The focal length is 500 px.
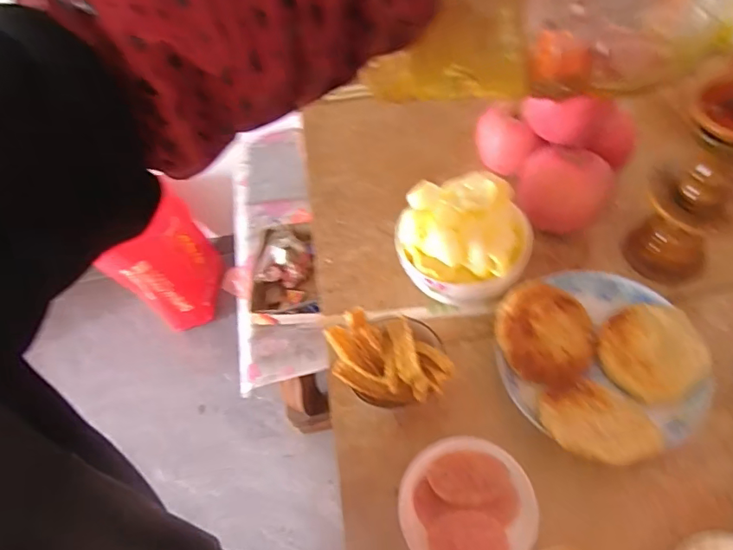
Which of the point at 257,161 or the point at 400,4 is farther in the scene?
the point at 257,161

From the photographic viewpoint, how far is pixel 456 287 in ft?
1.439

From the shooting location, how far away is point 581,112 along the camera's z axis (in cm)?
47.6

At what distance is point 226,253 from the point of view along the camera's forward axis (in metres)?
1.683

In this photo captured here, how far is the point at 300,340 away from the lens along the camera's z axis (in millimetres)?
1030

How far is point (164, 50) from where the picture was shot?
0.861 ft

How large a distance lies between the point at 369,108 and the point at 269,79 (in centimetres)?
41.0

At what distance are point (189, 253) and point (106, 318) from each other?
35.6 centimetres

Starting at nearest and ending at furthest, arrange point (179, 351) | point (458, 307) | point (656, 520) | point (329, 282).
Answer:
point (656, 520) → point (458, 307) → point (329, 282) → point (179, 351)

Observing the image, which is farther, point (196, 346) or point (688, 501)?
point (196, 346)

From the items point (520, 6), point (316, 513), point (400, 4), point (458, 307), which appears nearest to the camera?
point (400, 4)

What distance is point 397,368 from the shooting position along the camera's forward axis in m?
0.401

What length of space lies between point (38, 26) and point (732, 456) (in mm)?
535

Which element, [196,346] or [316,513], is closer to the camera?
[316,513]

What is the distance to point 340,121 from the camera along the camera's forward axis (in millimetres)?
692

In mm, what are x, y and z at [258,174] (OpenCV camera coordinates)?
(-265, -251, 1297)

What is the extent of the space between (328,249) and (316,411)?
0.785m

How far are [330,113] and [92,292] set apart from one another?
1199 millimetres

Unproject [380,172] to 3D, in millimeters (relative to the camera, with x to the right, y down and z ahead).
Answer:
(20, -125, 617)

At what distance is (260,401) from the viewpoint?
4.547ft

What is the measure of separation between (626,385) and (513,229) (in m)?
0.172

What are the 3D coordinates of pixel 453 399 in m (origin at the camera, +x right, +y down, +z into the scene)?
(0.080, 0.113, 0.442)

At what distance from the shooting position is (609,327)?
43.5cm
